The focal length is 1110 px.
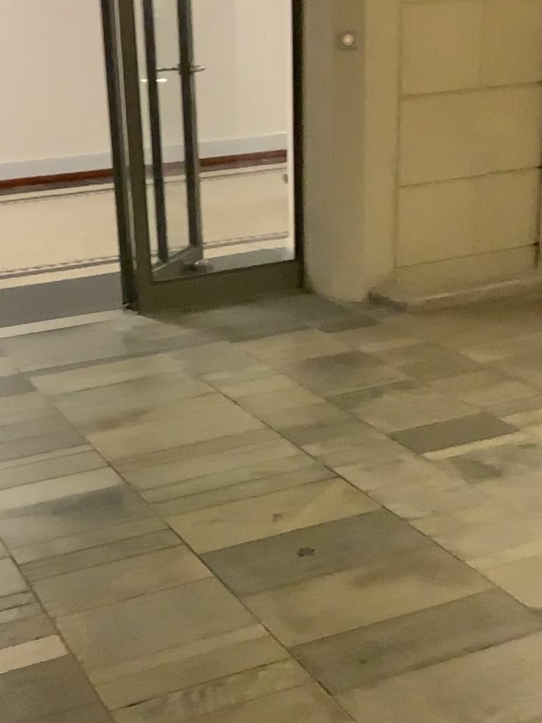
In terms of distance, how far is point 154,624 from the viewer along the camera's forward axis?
2661 mm

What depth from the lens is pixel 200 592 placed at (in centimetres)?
281

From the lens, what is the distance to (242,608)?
2.73 m

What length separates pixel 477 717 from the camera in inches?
90.9

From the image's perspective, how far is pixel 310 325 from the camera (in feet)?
16.3

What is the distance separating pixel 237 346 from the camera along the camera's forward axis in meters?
4.71

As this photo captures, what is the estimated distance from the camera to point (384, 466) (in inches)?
138

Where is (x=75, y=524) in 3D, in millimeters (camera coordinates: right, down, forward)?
(-563, 471, 3161)

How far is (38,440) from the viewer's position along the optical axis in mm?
3750

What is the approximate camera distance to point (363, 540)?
3.06m
